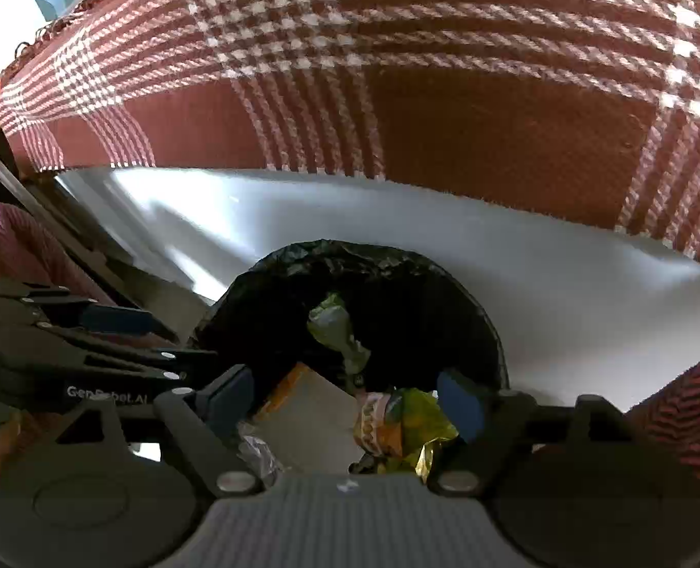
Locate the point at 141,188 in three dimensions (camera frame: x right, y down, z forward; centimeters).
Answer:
(-31.0, -14.1, 49.6)

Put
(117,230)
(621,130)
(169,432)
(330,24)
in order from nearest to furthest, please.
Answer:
(169,432)
(621,130)
(330,24)
(117,230)

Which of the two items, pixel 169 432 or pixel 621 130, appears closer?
pixel 169 432

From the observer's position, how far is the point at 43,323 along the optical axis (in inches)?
5.36

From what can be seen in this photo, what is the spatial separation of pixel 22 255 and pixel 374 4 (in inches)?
14.70

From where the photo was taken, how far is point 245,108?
0.656ft

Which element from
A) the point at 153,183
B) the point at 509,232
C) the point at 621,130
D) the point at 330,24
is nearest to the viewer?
the point at 621,130

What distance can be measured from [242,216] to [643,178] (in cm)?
39.6

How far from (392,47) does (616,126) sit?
90mm

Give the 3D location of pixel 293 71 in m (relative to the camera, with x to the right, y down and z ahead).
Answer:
(-0.027, -0.101, 0.161)

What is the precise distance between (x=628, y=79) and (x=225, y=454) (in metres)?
0.156

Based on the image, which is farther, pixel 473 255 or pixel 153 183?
pixel 153 183

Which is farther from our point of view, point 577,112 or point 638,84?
point 577,112

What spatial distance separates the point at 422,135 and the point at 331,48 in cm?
5.6

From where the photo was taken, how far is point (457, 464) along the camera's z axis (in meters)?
0.062

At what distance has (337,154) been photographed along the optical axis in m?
0.202

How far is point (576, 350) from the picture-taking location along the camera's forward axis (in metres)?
0.322

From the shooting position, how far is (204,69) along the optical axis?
0.180m

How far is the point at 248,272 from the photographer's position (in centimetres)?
33.0

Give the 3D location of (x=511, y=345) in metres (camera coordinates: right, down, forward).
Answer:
(0.169, 0.065, 0.370)

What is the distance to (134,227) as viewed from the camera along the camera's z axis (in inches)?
26.31

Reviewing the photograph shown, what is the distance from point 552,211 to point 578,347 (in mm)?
225

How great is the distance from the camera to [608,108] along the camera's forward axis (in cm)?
10.1
